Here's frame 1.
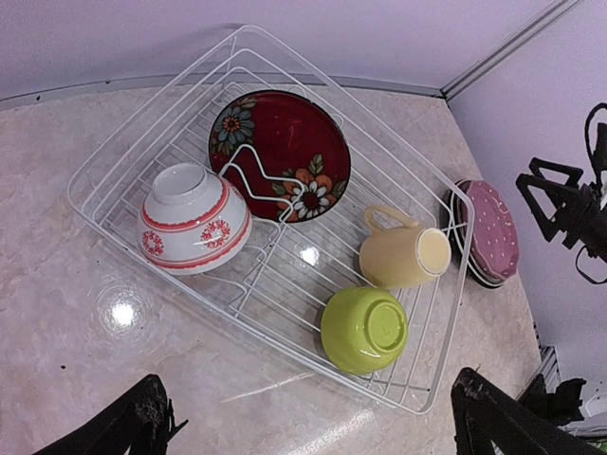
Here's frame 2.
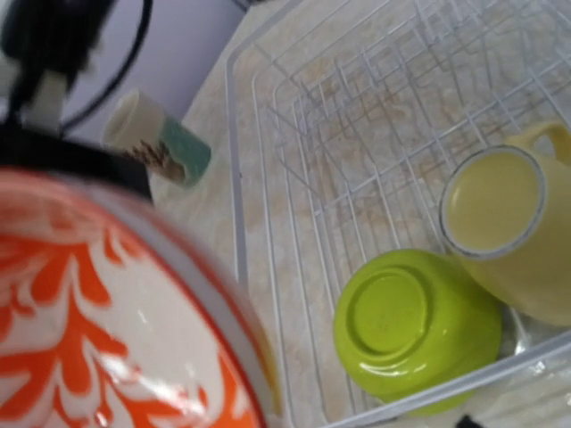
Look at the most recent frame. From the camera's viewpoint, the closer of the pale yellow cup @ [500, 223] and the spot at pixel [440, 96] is the pale yellow cup @ [500, 223].
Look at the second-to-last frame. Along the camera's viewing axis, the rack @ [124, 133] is 36.4 cm out.
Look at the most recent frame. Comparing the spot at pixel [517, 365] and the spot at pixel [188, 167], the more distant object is the spot at pixel [188, 167].
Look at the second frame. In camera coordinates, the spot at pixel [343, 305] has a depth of 29.4 cm.
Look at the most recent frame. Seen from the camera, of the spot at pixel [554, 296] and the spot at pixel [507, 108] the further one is the spot at pixel [507, 108].
